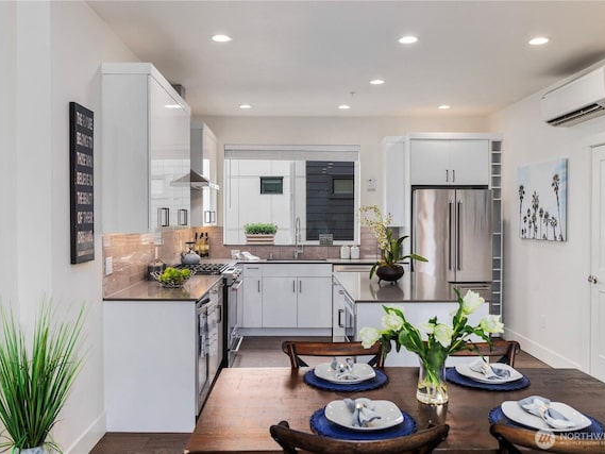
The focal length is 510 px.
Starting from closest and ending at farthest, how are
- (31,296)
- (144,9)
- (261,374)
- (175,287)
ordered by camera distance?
(261,374) → (31,296) → (144,9) → (175,287)

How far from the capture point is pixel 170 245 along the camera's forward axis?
525 centimetres

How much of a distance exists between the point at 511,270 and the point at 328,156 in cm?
267

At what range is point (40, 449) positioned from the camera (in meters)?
2.22

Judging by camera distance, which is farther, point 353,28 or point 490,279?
point 490,279

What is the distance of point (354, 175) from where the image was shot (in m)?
6.77

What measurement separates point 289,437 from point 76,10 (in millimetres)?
2713

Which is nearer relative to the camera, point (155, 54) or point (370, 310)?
point (370, 310)

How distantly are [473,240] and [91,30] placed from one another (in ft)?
14.9

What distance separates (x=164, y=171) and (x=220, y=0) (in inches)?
48.3

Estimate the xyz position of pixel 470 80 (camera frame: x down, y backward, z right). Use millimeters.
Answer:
(-1391, -4838, 1591)

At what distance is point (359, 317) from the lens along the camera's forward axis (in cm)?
325

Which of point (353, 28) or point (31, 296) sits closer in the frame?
point (31, 296)

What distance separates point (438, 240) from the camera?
233 inches

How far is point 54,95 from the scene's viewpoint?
2.65 meters

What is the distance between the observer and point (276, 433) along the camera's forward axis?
132 centimetres

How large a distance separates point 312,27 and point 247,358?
3.30 meters

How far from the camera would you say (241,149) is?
6606 mm

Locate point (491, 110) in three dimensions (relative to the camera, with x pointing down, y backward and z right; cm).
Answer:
(-143, -624, 231)

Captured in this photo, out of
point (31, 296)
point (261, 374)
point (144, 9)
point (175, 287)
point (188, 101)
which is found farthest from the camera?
point (188, 101)

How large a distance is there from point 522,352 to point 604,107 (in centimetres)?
276

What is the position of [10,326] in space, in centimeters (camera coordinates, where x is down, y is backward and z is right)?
(49, -247, -144)

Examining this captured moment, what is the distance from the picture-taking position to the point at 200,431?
156 centimetres
